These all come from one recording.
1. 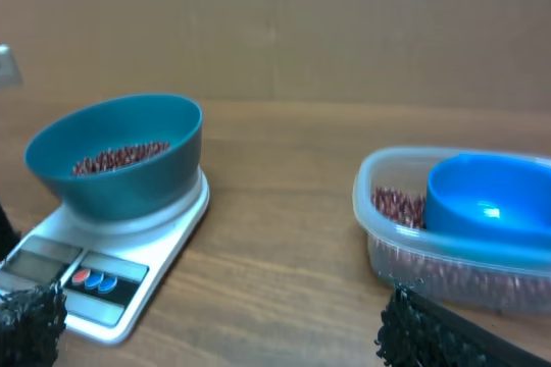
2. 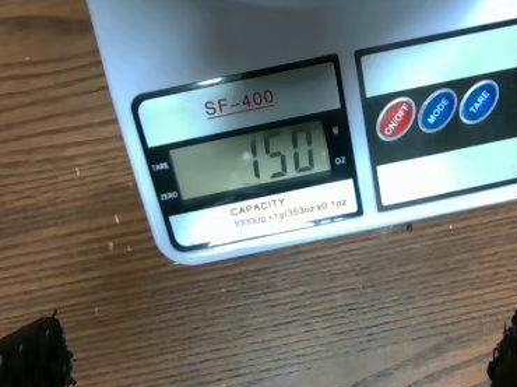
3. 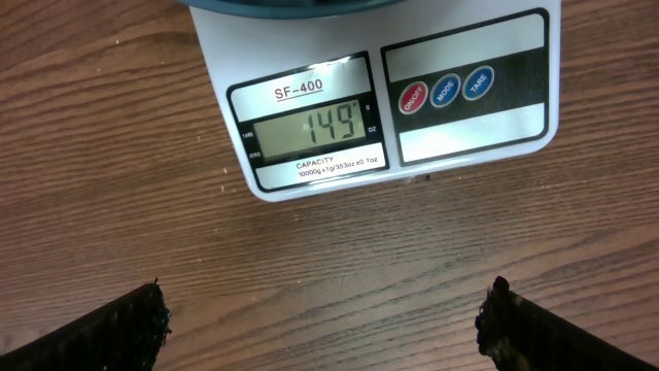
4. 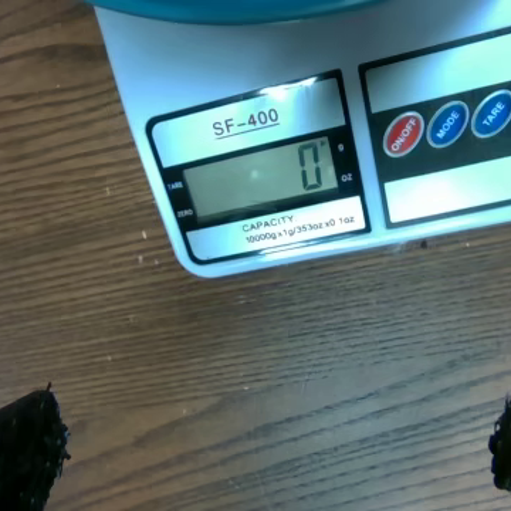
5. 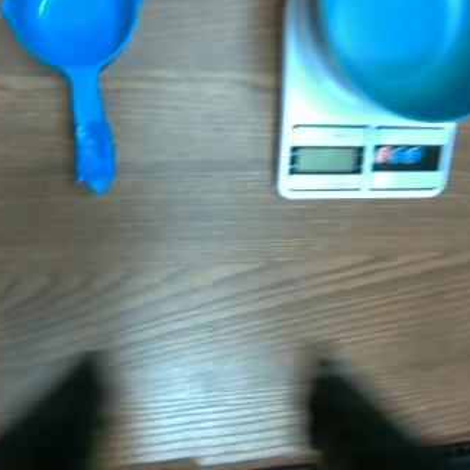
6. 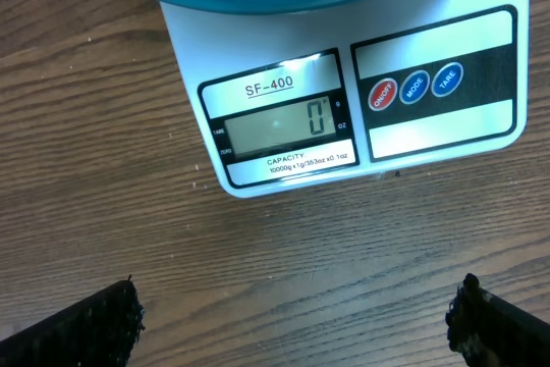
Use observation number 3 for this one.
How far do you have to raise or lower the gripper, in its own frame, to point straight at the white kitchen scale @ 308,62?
up 0.056 m
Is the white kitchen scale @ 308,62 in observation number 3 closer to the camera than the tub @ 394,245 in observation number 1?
yes
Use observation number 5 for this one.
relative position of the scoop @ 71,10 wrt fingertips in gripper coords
left 0.109 m, then up 0.052 m, then forward 0.318 m
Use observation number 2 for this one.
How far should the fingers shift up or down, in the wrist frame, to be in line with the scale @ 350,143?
up 0.017 m
